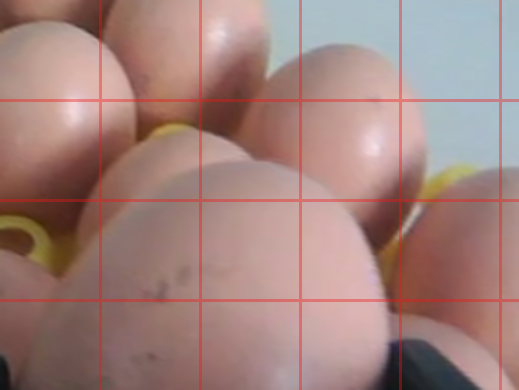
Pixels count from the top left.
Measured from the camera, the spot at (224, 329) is 3.9 inches away.
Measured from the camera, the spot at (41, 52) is 7.4 inches away.
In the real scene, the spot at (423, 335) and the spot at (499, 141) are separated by 6.4 inches, point to point.
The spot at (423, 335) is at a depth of 6.3 inches.
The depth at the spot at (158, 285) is 4.0 inches.
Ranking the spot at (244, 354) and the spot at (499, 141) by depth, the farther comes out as the spot at (499, 141).
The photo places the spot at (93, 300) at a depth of 4.1 inches.
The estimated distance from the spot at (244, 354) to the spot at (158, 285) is 0.5 inches.
